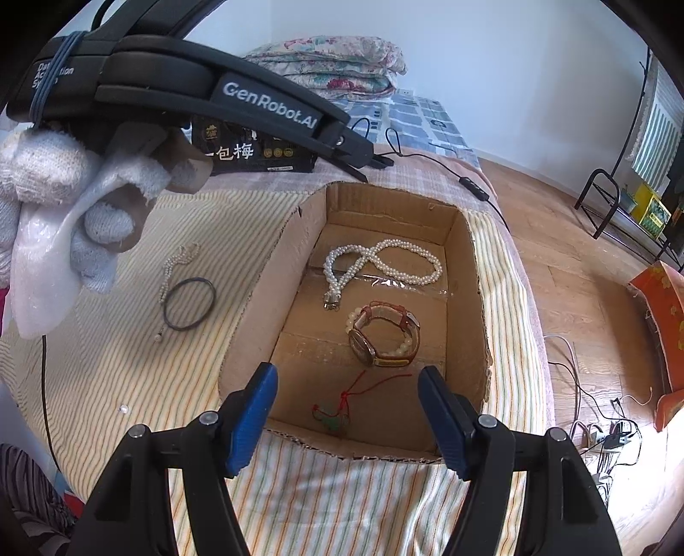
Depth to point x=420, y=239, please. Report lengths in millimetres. 314 mm.
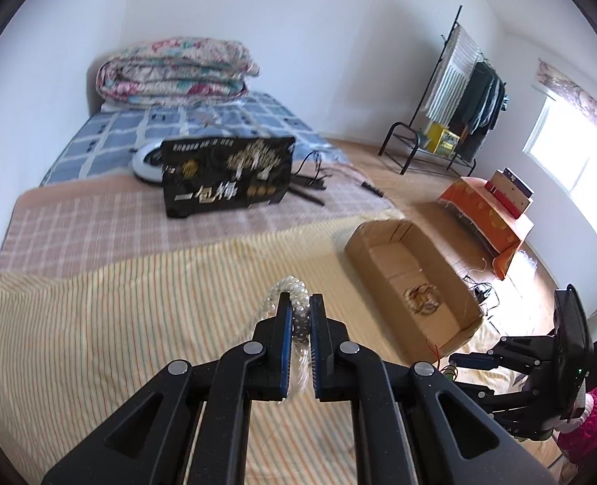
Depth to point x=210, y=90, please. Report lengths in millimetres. 875 mm.
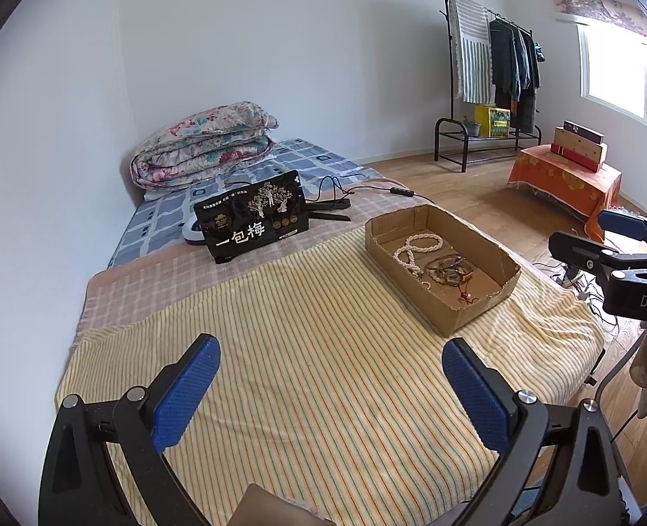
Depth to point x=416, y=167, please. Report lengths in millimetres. 1875 mm.
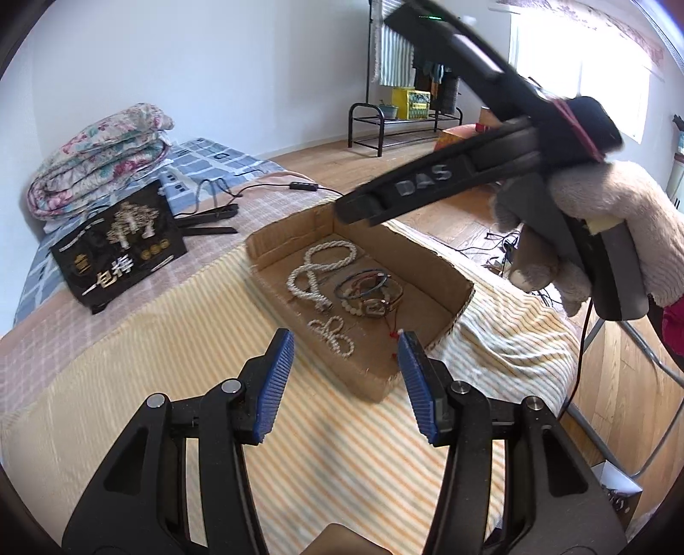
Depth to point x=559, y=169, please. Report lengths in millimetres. 71 mm.
